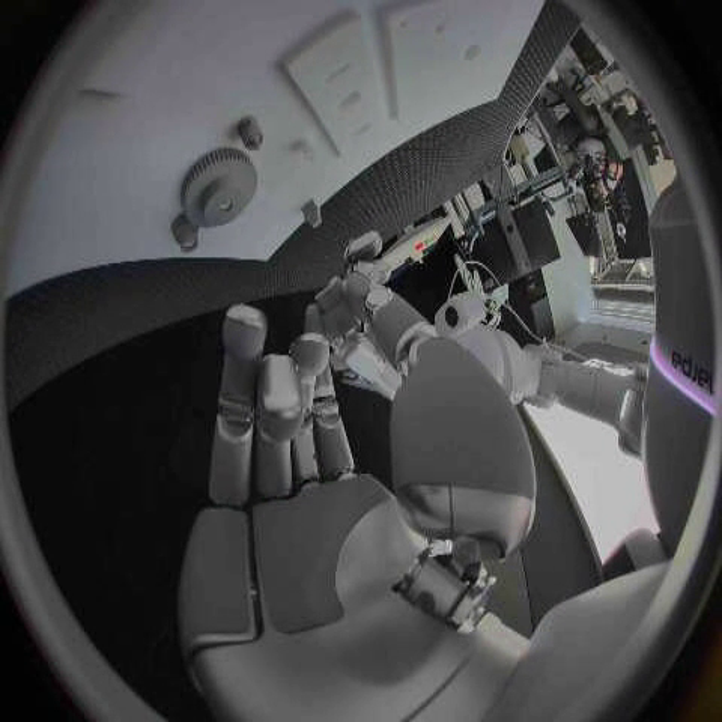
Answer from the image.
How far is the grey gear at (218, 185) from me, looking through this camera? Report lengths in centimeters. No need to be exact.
Roughly 10 cm.
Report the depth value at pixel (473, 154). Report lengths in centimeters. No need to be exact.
Roughly 28 cm.
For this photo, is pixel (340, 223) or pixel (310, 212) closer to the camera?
Pixel (310, 212).
